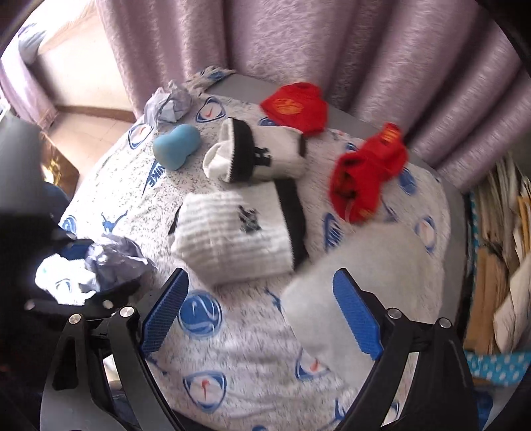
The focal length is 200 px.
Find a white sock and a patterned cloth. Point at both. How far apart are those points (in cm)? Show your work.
White sock: at (248, 152), depth ≈ 15.4 cm
Patterned cloth: at (231, 365), depth ≈ 13.9 cm
Gap across the image ≈ 17.7 cm
Depth gap = 15.4 − 13.9 = 1.5 cm
Total distance = √(gap across the image² + depth gap²) = √(17.7² + 1.5²) = 17.8 cm
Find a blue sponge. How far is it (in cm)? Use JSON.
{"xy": [172, 149], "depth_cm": 17.9}
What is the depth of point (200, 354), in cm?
14.0
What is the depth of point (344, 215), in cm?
19.0
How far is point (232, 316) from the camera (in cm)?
15.5
